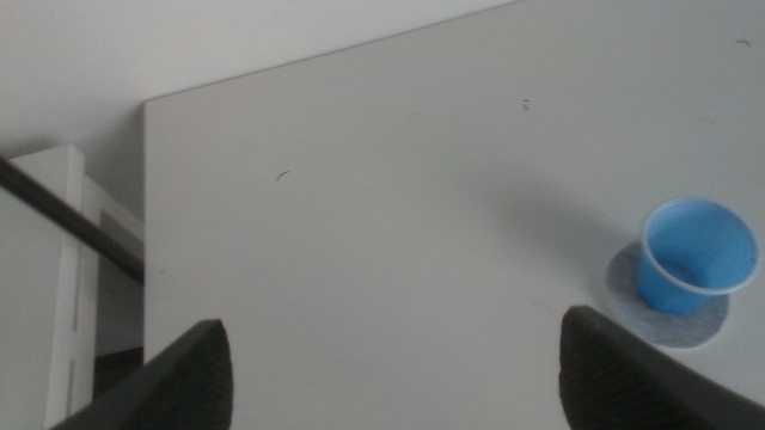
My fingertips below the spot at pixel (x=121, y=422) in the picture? No.
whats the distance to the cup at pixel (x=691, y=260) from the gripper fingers 36.2 centimeters.
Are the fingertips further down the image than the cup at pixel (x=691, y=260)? Yes.
